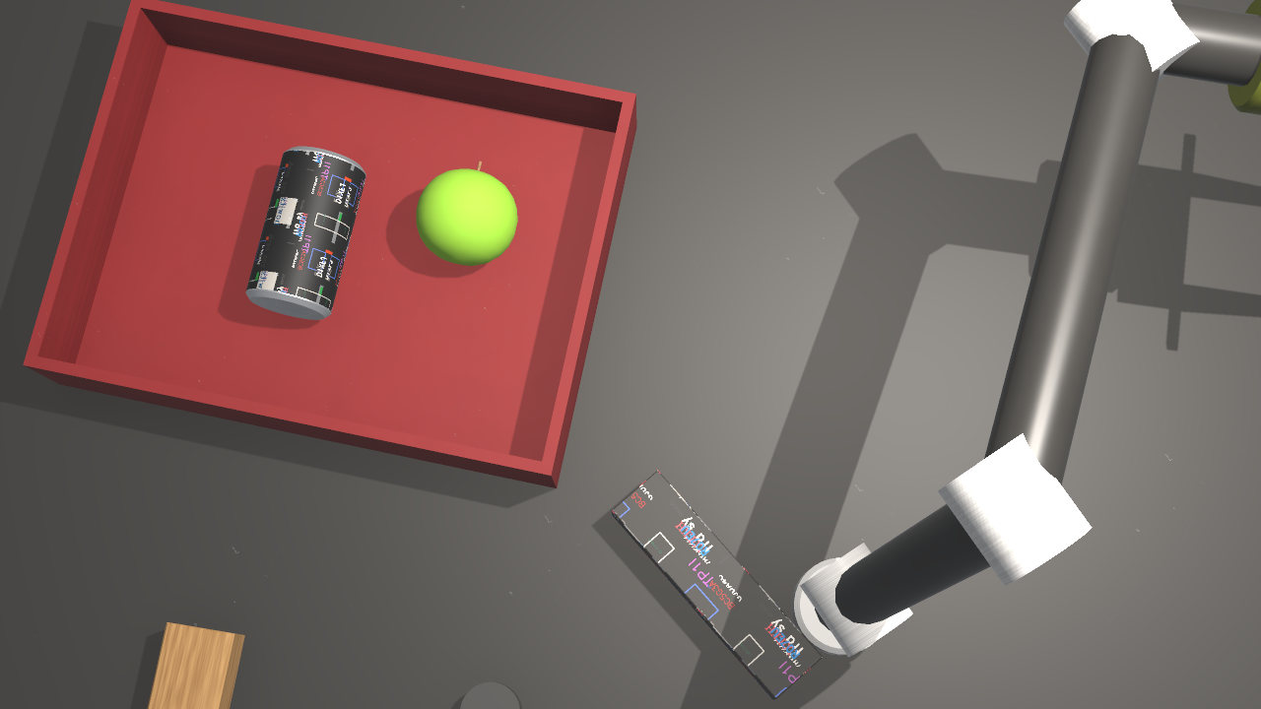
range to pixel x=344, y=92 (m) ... 1.29
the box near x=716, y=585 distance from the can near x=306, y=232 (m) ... 0.41
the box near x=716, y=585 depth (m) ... 1.17
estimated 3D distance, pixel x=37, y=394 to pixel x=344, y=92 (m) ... 0.34
